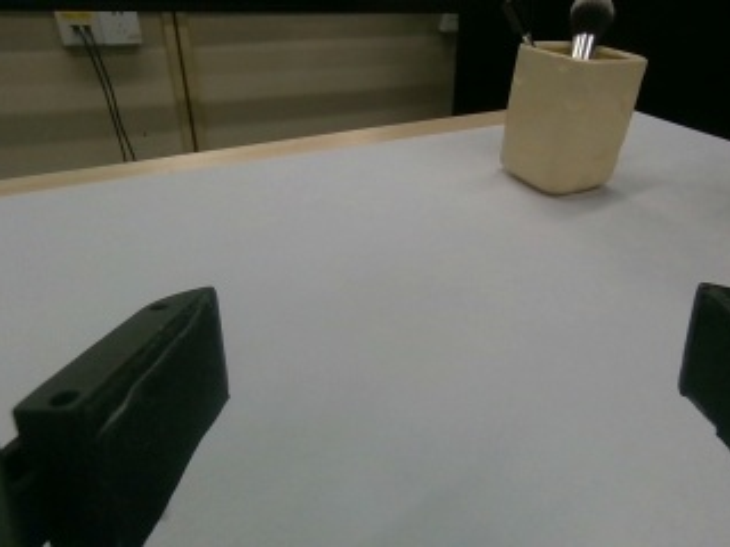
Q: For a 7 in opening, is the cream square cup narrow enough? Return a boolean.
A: True
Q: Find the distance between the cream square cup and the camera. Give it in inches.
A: 14.8 in or so.
